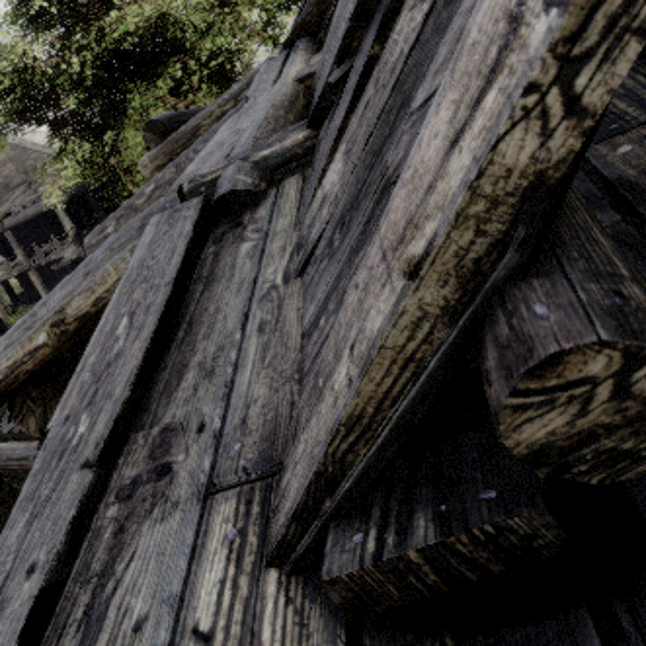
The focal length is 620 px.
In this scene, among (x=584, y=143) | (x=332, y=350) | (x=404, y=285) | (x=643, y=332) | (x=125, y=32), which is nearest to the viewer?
(x=643, y=332)

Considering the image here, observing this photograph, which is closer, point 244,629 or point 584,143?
point 584,143

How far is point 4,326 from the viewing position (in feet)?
106

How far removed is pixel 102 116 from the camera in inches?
659

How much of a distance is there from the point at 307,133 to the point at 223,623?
8.94ft

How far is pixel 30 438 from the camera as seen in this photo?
1753 cm

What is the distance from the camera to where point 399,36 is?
200cm

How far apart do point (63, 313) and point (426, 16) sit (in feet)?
10.9

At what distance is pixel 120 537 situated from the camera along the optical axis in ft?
5.56

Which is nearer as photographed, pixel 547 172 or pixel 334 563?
pixel 547 172

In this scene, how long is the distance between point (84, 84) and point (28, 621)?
13951 millimetres

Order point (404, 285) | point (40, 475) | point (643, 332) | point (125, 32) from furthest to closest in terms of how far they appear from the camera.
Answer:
point (125, 32), point (40, 475), point (404, 285), point (643, 332)

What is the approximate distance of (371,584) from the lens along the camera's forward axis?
1.14 meters

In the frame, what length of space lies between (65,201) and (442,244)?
1056 inches

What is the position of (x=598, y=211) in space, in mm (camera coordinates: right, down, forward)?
(752, -325, 1831)

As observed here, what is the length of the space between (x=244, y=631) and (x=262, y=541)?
0.19 m

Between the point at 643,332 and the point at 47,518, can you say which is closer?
the point at 643,332

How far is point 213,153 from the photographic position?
4.26 metres

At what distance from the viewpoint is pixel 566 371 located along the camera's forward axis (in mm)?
791

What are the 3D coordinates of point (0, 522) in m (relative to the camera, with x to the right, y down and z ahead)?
(-7.43, 4.50, 14.29)

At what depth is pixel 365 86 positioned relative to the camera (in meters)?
2.27

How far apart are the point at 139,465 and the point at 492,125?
4.87 feet

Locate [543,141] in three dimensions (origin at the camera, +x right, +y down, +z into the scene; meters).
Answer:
(0.27, -0.23, 0.80)
